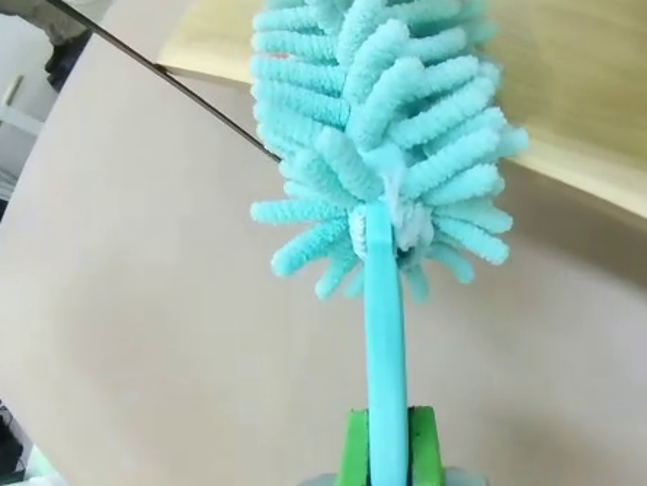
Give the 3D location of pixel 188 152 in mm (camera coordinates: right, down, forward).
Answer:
(-120, -83, 458)

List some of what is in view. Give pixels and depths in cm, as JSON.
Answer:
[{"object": "handle", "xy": [384, 373], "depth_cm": 12.8}]

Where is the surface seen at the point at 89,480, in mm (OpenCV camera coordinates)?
(-218, 215, 421)

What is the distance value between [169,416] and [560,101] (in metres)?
0.362

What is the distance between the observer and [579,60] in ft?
0.571

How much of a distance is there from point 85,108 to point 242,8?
1.245 feet

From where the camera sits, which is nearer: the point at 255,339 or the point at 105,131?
the point at 255,339

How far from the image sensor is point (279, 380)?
365 mm

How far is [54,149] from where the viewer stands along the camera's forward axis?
0.558 meters

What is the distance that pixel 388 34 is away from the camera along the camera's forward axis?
5.48 inches

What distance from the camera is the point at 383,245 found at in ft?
0.471

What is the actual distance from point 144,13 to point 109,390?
0.406 metres

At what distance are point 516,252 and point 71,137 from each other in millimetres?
481

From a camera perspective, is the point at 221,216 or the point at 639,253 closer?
the point at 639,253

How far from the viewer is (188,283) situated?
0.422 m

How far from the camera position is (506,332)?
1.009 ft

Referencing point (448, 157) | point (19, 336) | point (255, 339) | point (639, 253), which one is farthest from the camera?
point (19, 336)

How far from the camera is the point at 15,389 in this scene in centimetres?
49.8
